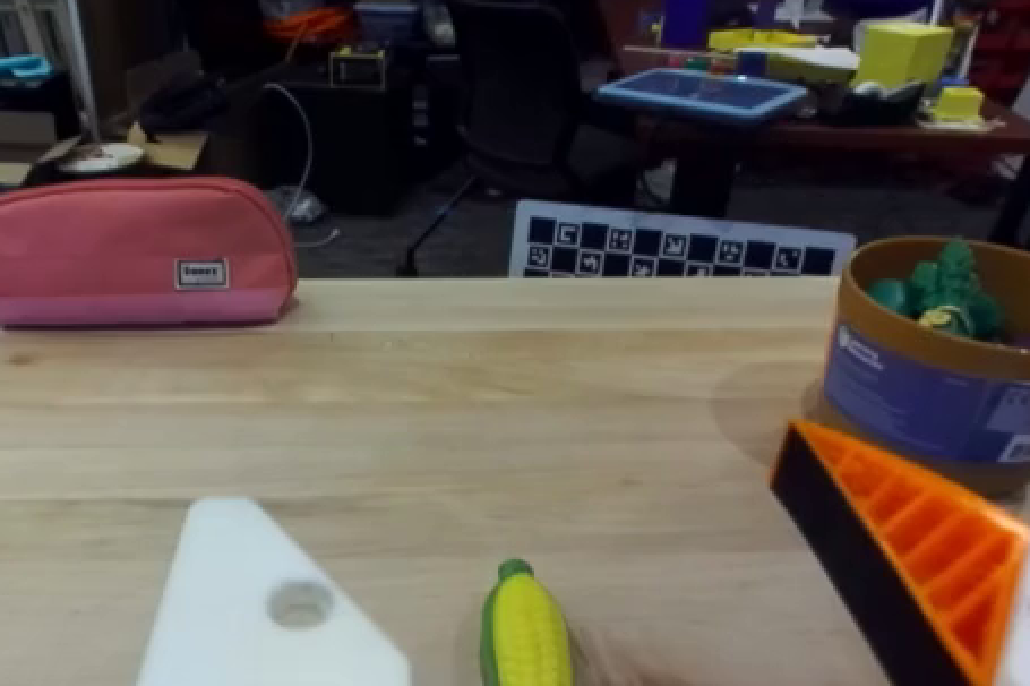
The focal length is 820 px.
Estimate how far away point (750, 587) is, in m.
0.392
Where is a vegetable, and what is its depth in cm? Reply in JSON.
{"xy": [526, 628], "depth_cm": 32.7}
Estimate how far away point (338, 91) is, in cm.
311.4
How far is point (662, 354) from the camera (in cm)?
57.3
